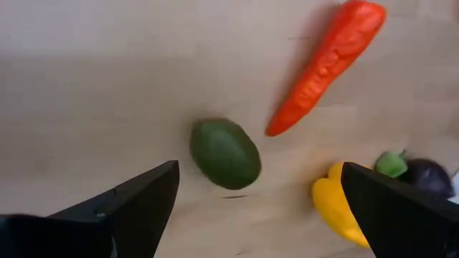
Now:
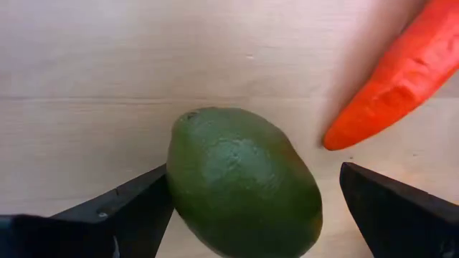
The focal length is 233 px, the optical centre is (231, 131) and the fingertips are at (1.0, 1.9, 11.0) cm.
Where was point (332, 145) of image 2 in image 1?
[271, 134]
